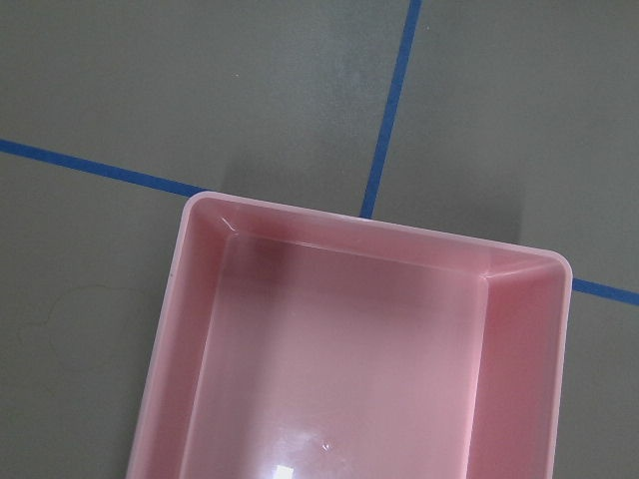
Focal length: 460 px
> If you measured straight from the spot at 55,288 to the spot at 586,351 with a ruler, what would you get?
approx 44.0cm
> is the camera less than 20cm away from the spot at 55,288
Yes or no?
no
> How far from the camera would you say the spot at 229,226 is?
36.1cm from the camera.
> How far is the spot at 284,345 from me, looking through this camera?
Approximately 37.2cm.
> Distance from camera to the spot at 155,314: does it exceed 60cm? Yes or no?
no
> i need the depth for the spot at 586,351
Approximately 38.3cm.
